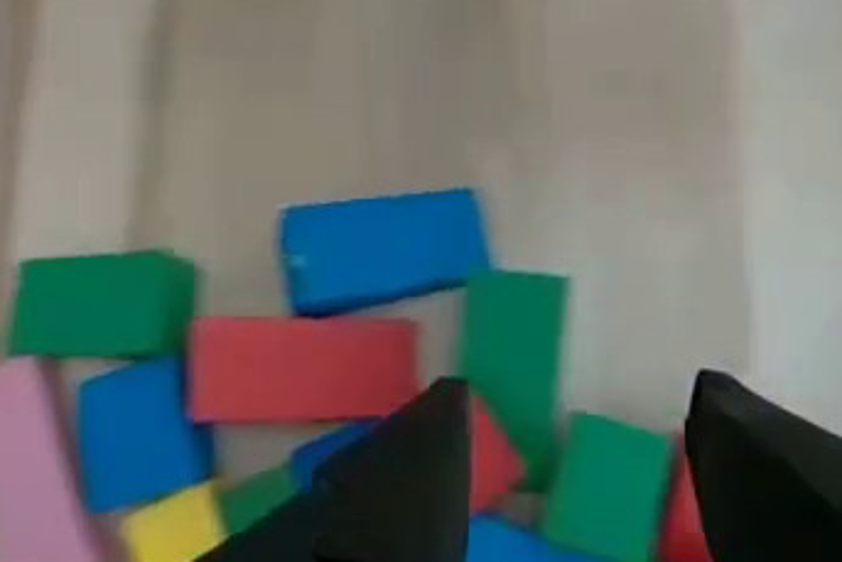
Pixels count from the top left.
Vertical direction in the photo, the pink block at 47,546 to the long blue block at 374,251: up.
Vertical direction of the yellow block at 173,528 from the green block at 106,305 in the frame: down
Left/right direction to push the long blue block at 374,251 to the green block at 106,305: left.
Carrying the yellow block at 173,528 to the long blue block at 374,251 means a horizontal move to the right in the frame.
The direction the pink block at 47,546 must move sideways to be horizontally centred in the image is right.
